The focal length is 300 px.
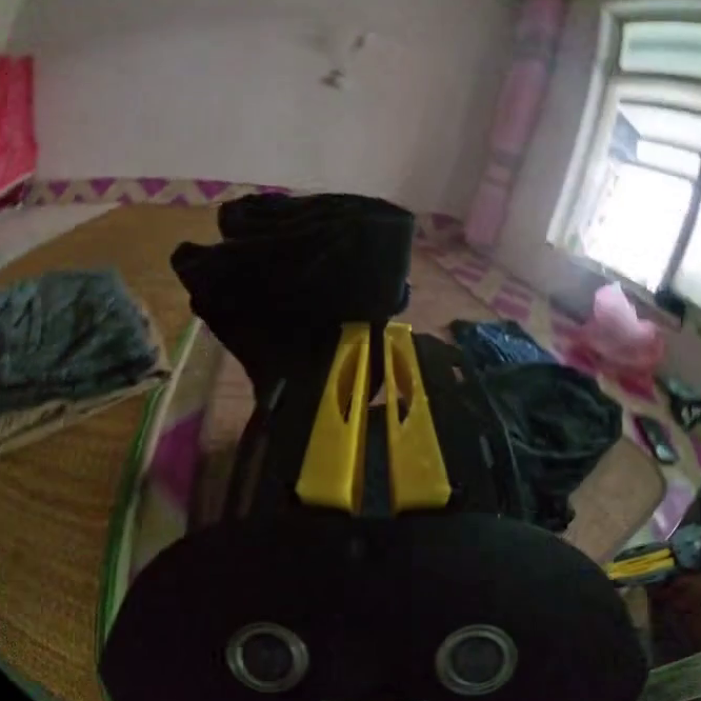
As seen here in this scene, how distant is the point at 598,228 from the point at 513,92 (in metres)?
1.29

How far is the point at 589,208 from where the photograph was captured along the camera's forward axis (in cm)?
149.4

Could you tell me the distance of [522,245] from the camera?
74.85 inches

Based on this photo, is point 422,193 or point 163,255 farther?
point 422,193

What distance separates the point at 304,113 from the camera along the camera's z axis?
175.8cm

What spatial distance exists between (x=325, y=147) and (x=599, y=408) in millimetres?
2359

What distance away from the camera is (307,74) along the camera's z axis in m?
1.56

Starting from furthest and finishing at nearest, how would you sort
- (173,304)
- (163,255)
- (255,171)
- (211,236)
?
(255,171), (211,236), (163,255), (173,304)

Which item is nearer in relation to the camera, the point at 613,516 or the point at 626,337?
the point at 613,516

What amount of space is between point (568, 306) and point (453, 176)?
1551 mm

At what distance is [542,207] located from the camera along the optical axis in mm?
1692

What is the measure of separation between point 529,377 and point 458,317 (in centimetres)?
45.6

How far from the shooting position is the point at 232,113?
165.4cm

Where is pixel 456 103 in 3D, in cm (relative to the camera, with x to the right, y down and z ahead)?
(84.1, -205.6, 182.6)

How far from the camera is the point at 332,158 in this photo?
202.0 cm

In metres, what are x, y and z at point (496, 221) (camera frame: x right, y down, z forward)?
(1.184, -1.046, 2.085)

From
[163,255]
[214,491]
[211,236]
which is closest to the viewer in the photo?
[214,491]

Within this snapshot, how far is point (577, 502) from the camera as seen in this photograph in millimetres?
447

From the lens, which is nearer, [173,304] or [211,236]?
[173,304]

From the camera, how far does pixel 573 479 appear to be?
1.513ft

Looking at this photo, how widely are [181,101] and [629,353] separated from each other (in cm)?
309.0

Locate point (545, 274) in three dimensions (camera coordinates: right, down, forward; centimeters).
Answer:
(135.5, -51.3, 173.1)

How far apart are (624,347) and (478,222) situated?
1.64m
